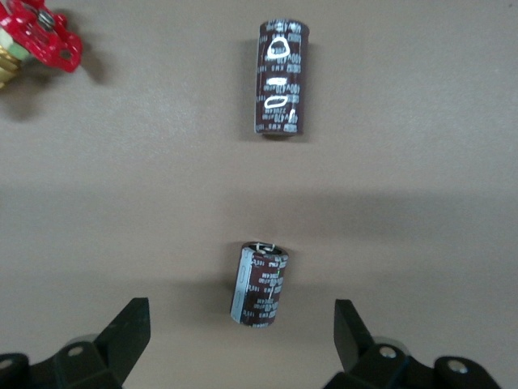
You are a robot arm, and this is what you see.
Input: Put a dot at the midpoint of the red-handled brass valve and the capacitor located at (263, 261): is the red-handled brass valve to the dot's left or right?
Output: Left.
Input: As a shutter curtain closes across the frame starting from the right, which is hidden last, the capacitor or the red-handled brass valve?
Output: The red-handled brass valve.
Input: Cropping away the upper part of the picture bit by bit, which of the capacitor or the red-handled brass valve is the last to remain?
Output: The capacitor.
